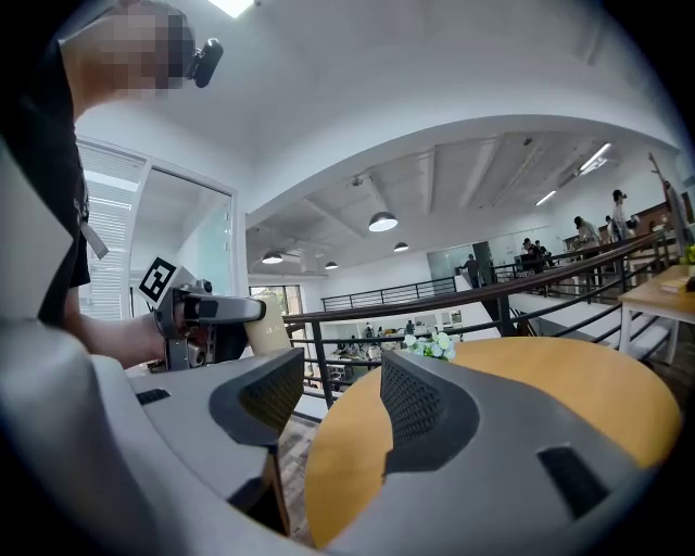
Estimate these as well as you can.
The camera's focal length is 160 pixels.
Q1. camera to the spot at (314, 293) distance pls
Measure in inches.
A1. Approximately 293.4 in.

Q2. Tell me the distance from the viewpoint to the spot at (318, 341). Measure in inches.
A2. Approximately 49.8 in.

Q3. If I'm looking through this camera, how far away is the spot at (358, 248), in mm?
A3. Approximately 7081 mm.

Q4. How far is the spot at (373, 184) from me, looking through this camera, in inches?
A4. Approximately 138.1 in.

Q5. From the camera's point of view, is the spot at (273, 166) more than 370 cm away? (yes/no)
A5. No.

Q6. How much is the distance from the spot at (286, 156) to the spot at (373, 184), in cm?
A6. Approximately 250.8 cm.

